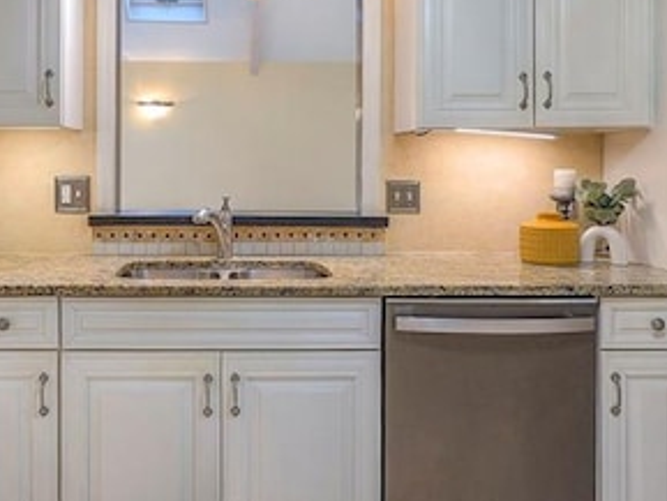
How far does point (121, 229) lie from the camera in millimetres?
2610

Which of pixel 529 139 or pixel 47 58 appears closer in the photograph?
pixel 47 58

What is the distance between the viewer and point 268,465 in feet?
7.00

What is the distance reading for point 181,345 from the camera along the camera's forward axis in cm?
206

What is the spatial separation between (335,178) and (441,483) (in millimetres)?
1135

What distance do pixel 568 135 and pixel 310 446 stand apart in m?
1.50

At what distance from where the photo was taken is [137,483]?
2.08m

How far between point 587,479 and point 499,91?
1185 millimetres

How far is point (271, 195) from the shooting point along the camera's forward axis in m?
2.74

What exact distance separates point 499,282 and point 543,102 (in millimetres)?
652

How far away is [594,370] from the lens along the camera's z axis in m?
2.22

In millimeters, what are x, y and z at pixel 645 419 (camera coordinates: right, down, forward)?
(864, 468, 2256)

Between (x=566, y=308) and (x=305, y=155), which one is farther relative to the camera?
(x=305, y=155)

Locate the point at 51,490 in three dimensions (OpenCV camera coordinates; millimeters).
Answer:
(-797, 672, 2036)

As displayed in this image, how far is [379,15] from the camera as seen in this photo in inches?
107

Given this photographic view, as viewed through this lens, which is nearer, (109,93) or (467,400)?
(467,400)

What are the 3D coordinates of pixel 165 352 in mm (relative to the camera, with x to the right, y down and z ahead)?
(-483, 285, 2061)

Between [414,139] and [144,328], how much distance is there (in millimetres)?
1268

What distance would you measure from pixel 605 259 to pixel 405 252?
0.68 meters

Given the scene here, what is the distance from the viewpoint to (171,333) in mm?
2055

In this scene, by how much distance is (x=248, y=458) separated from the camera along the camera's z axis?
83.4 inches
